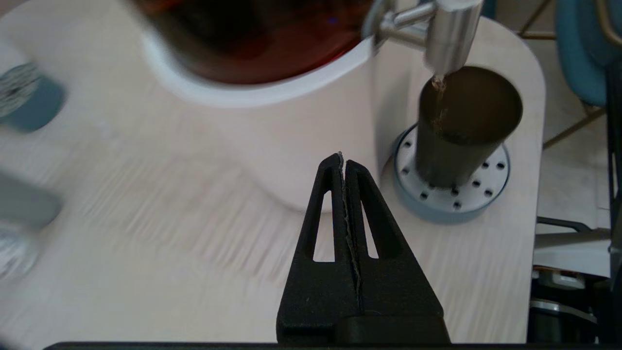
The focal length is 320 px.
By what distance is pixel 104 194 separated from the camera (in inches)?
20.57

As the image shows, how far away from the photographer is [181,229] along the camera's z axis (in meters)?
0.462

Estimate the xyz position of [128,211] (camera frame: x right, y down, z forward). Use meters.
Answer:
(-0.292, 0.052, 0.498)

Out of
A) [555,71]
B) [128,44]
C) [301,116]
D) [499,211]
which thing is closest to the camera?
[301,116]

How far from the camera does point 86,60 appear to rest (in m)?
0.692

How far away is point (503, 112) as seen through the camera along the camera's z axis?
10.46 inches

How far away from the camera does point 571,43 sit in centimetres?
76.6

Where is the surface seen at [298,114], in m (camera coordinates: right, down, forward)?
(-0.010, -0.046, 0.231)

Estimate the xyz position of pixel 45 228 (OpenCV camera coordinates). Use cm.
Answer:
(-44.3, 8.3, 51.8)

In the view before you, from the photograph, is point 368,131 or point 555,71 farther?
point 555,71

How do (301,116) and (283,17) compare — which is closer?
(283,17)

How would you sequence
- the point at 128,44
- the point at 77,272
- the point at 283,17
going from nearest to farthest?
the point at 283,17 → the point at 77,272 → the point at 128,44

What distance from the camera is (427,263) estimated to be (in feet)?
1.214

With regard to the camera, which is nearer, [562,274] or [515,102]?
[515,102]

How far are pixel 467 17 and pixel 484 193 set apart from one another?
0.737ft

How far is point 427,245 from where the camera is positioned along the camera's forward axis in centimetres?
37.8

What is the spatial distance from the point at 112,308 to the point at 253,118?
1.261 feet

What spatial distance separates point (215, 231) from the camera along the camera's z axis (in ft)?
1.468

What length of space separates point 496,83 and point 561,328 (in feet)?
2.527

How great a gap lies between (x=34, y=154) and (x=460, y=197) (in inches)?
29.48

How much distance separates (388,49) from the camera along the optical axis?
0.797ft

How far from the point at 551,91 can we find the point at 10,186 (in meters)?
1.464

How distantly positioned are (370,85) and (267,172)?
0.481ft
